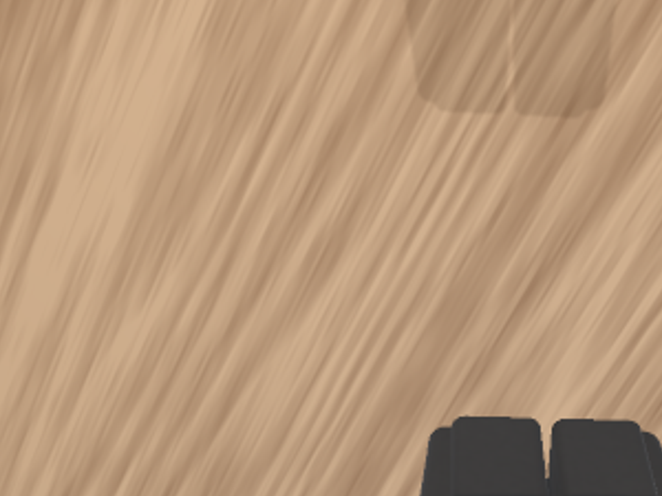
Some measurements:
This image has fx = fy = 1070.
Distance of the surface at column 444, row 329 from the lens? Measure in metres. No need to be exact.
0.14 m
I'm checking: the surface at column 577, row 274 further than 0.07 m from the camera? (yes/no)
Yes
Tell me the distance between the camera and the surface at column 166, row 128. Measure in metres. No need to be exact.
0.13 m
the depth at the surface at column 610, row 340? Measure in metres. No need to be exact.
0.14 m
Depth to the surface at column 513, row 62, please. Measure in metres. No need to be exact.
0.12 m
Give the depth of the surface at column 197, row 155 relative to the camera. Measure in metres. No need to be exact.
0.13 m
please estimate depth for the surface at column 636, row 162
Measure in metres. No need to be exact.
0.13 m
